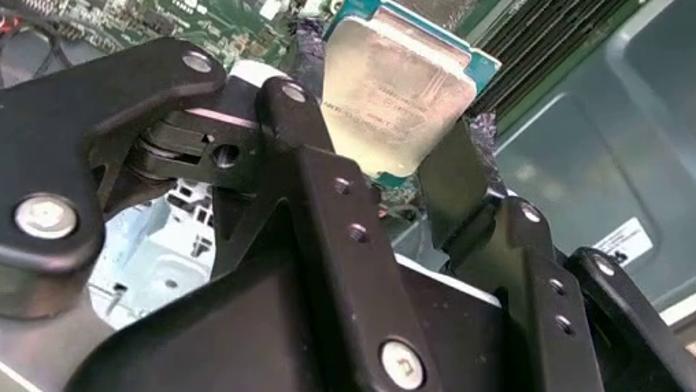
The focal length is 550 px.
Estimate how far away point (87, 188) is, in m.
0.07
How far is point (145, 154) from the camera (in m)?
0.10
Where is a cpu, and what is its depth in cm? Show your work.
Position in the image: (398, 96)
Edges: (325, 52), (450, 127)
Span in pixels = √((450 - 325)² + (127 - 52)²) = 146 px
True span ≈ 4.0 cm
Depth = focal length × true span / span in pixels = 550 × 4.0 / 146 = 15.1 cm
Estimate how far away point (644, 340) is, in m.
0.10
